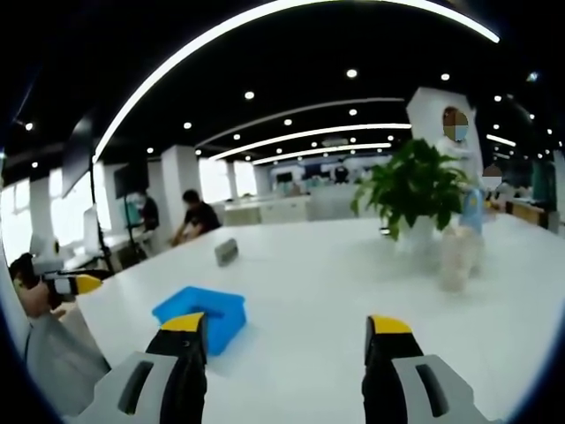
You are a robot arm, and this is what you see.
- How far into the scene is pixel [179, 157], counting from the camera? Tell me briefly.
- 11.3 ft from the camera.
- Distance of pixel [377, 145] from the lens? Answer in a sentence.
- It's about 14.0 ft away.
- Pixel [227, 126] is how far from the camera? Answer in a sentence.
- That's 11.1 ft.
- Tell me the depth offset from pixel [385, 172] to pixel [265, 170]. Tell me briefly.
- Looks like 16.0 ft.
